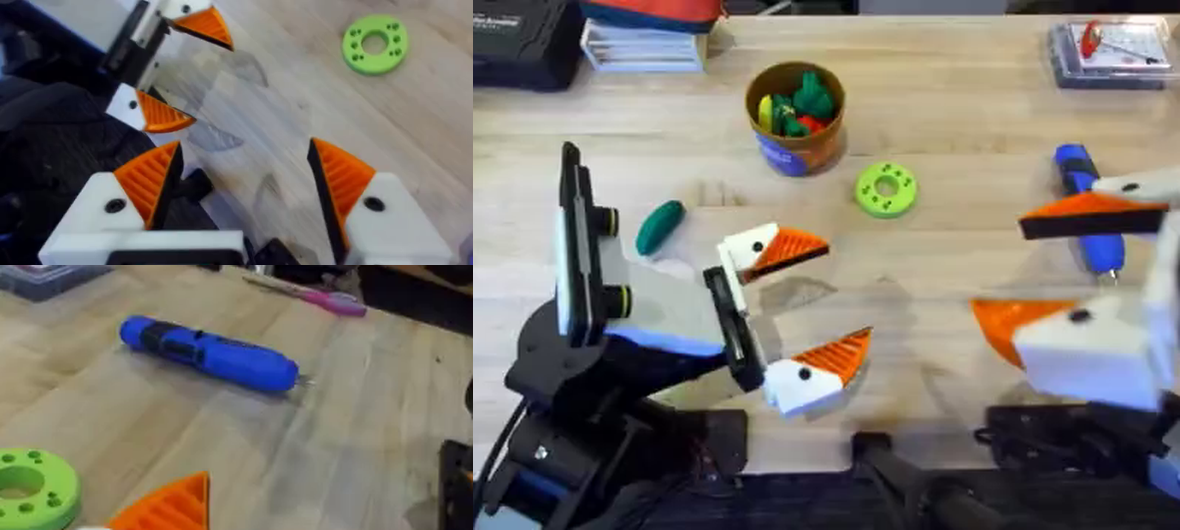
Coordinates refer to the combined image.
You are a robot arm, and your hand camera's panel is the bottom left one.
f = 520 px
Query: Length of the screwdriver at <206, 350> (mm)? Roughly is fine.
Result: I make the screwdriver at <206, 350> about 210 mm.
Query: Teleop here, how wide is the screwdriver at <206, 350> so I can set the jaws (mm)? Roughly is fine.
Result: roughly 44 mm
Query: Along the viewing direction, how far away is the screwdriver at <206, 350> (mm)? Roughly is fine.
Result: 577 mm.
